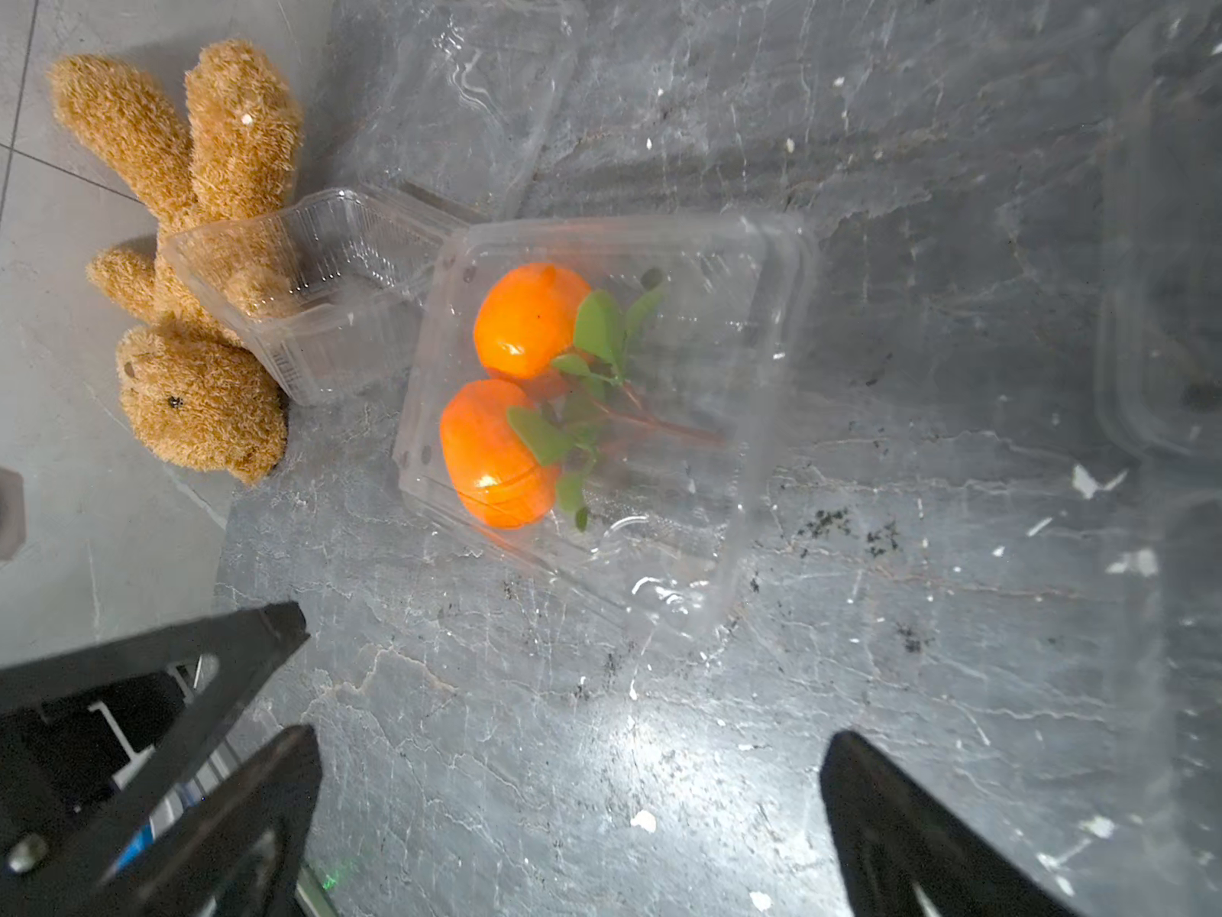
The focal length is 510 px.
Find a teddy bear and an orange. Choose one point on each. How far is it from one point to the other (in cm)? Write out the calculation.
Teddy bear: at (214, 170), depth ≈ 36.8 cm
Orange: at (504, 485), depth ≈ 20.3 cm
Difference across the image ≈ 30.8 cm
Depth difference = 36.8 − 20.3 = 16.5 cm
Total distance = √(difference across the image² + depth difference²) = √(30.8² + 16.5²) = 34.9 cm
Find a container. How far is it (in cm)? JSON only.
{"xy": [677, 475], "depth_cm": 23.4}
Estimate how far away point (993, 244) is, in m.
0.176
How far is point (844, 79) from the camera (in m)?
0.208
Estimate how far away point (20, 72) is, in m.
0.384
